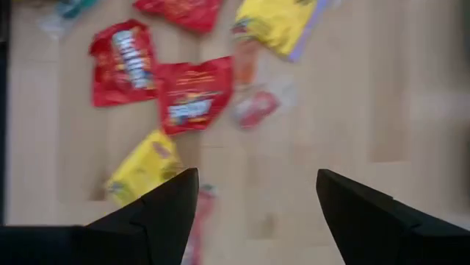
Rotating the image by a full turn, which half holds the yellow candy packet near [150, 165], left or right?
[1] right [2] left
[2] left
Pulling a blind down over this picture from the top, which disappears first: the red candy packet near [121, 48] or the yellow candy packet near [150, 165]?
[1] the red candy packet [2] the yellow candy packet
[1] the red candy packet
